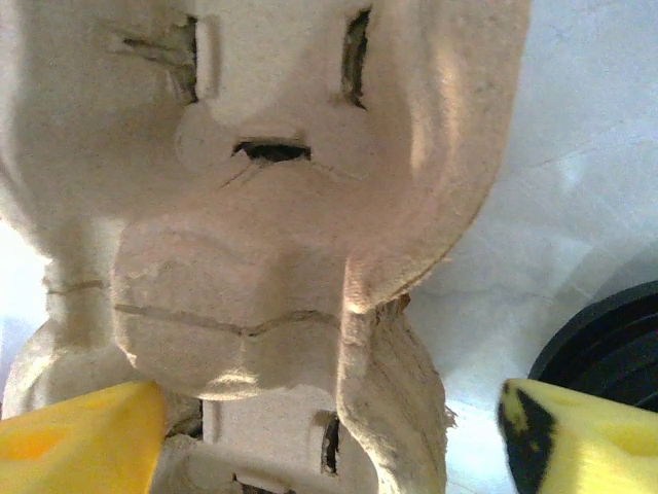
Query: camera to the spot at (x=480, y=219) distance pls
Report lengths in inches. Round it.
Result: 5
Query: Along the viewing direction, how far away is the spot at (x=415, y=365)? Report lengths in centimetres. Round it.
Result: 10
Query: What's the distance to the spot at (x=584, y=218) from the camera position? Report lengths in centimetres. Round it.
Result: 13
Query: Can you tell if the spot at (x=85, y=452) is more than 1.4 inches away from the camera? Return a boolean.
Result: true
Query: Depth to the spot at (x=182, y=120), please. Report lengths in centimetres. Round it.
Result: 10
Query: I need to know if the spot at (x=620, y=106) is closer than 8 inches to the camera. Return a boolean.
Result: true
